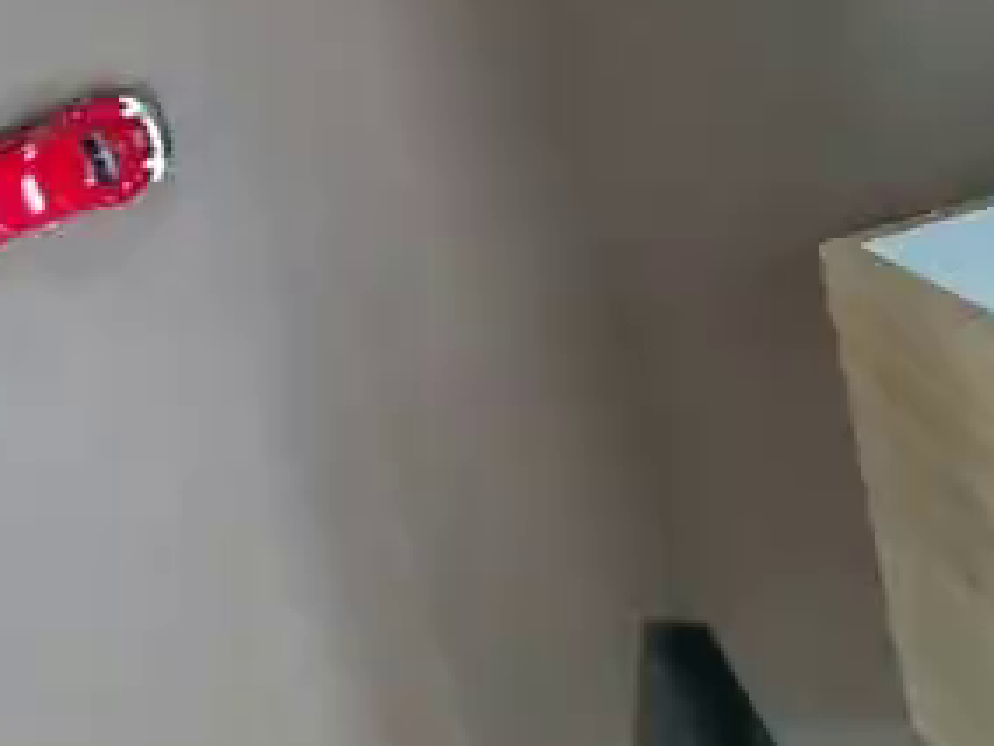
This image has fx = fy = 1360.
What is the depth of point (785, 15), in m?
0.606
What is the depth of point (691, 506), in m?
0.646
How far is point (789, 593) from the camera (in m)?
0.656
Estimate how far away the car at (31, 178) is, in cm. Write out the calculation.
True span ≈ 4.2 cm
Edges: (15, 136), (51, 227)
Span in pixels = √((51 − 15)² + (227 − 136)²) = 98 px
Distance = focal length × true span / span in pixels = 1360 × 4.2 / 98 = 58.3 cm
